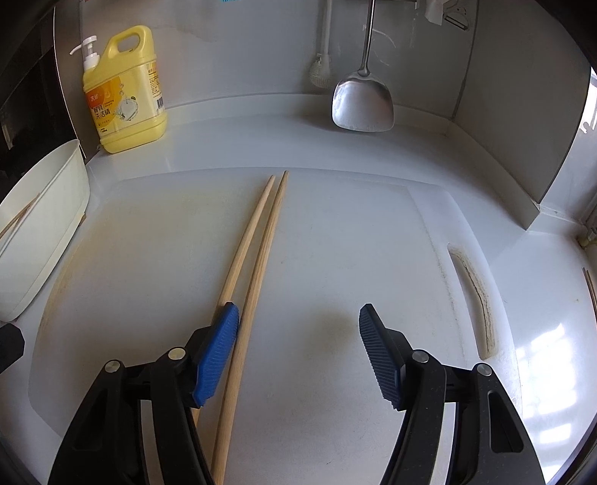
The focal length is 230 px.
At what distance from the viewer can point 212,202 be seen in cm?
18.6

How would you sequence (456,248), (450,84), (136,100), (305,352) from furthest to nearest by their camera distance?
1. (450,84)
2. (136,100)
3. (456,248)
4. (305,352)

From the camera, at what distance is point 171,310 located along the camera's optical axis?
0.123m

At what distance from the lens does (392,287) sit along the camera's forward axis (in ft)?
0.455

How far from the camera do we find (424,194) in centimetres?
20.7

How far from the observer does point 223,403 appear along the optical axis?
9.1 cm

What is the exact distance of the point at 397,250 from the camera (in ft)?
0.519

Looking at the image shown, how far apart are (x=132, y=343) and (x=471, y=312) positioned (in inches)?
8.91

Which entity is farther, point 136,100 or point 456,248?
point 136,100

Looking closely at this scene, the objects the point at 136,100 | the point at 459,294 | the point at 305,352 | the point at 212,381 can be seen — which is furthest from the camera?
the point at 136,100

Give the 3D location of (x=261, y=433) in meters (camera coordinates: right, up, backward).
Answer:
(-0.018, -0.091, -0.083)

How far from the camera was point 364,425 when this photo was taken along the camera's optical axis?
0.282ft

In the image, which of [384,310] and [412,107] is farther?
[412,107]

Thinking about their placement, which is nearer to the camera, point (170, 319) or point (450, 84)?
point (170, 319)

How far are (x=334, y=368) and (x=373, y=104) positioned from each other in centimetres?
32.9

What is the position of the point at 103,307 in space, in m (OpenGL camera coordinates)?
(-0.139, -0.043, -0.119)

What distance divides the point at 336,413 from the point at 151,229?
18.4 centimetres

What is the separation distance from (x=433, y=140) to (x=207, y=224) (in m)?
0.399

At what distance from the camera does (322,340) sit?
11.6 cm

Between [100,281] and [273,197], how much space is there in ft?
0.521

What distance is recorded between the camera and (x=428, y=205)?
0.197m

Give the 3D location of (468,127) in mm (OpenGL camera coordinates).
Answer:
(319, 224, -316)

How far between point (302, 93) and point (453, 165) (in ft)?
0.881
